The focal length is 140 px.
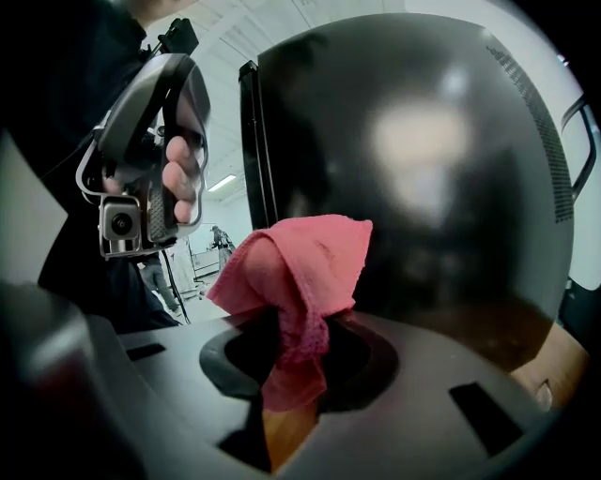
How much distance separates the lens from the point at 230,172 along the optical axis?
3.052 metres

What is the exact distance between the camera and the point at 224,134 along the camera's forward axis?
2044mm

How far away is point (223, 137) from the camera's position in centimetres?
210.5

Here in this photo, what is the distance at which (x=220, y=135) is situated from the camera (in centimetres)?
202.6
